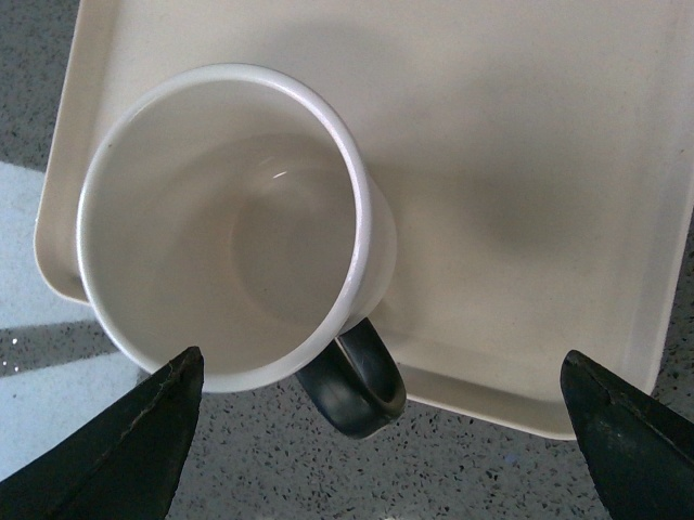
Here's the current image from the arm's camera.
How far ahead along the tool axis is the mug from the TCP? Measure in millimeters.
119 millimetres.
How far must the arm move sideways so the gripper is aligned with the mug? Measure in millimeters.
63 millimetres left.
